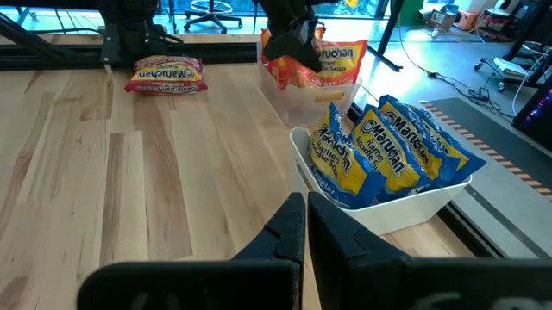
If you swept your gaze across the photo from one side edge to the other, which edge, left or right, should you start from to reach the matt white plastic bin seen at [393, 215] as early as possible? Format: JSON
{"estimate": "right"}
If the gripper were directly over the blue Maruchan packet seen at [349, 181] but should be over the red-and-yellow Maruchan noodle packet seen at [167, 74], which way should it shift to correct the error, right or left? Format: JSON
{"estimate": "left"}
Listing the red-and-yellow Maruchan noodle packet seen at [167, 74] and the blue Maruchan packet seen at [349, 181] by position from left to right, someone accidentally reversed the order. Which ended up last, the blue Maruchan packet seen at [349, 181] or the red-and-yellow Maruchan noodle packet seen at [167, 74]? Format: JSON
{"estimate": "the red-and-yellow Maruchan noodle packet"}
If they were matching objects, which would take up fewer pixels in this wrist-camera shot, the blue Maruchan packet seen at [349, 181] or the red-and-yellow Maruchan noodle packet seen at [167, 74]? Format: JSON
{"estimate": "the red-and-yellow Maruchan noodle packet"}
